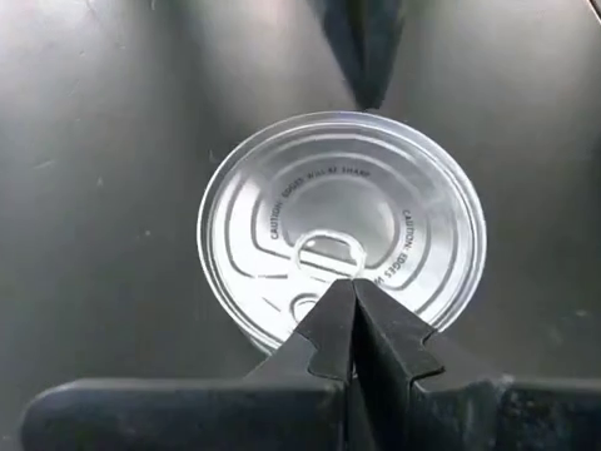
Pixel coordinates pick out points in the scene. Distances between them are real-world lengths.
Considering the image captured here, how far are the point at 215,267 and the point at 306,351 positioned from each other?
74mm

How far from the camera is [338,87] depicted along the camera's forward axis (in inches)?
7.55

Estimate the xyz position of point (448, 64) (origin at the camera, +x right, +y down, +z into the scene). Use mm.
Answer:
(74, -80, 199)

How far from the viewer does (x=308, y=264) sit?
130 millimetres

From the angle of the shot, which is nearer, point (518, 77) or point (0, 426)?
point (0, 426)

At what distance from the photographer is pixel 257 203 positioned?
13.8 centimetres

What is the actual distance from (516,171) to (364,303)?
4.68 inches

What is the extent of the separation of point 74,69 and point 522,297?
0.736 ft

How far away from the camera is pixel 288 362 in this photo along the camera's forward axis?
0.063 metres

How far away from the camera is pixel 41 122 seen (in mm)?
186

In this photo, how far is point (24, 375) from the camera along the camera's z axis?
13.5 centimetres

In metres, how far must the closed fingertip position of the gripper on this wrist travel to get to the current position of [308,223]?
0.035

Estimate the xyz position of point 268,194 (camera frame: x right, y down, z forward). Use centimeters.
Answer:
(-1.1, -1.0, 13.9)

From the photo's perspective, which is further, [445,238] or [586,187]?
[586,187]

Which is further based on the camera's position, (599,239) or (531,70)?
(531,70)

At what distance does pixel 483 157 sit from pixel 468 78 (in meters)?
0.048

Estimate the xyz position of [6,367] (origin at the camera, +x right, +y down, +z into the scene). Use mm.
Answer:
(-96, 47, 136)

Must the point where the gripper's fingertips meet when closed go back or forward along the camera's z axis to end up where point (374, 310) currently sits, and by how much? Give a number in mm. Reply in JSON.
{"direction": "back", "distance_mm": 25}

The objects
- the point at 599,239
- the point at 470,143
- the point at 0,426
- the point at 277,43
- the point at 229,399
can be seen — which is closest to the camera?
the point at 229,399

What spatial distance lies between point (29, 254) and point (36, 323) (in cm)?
2.8

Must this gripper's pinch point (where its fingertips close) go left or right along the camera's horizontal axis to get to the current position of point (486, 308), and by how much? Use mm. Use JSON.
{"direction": "right", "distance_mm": 51}

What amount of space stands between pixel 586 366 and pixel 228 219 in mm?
130

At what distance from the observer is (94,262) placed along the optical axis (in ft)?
0.501

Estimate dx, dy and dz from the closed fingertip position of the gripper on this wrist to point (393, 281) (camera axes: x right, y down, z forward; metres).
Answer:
(0.014, -0.002, 0.018)

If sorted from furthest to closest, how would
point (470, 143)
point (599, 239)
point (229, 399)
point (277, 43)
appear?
point (277, 43) → point (470, 143) → point (599, 239) → point (229, 399)

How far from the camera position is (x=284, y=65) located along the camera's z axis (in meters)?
0.200

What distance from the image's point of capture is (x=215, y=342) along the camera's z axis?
0.138 m
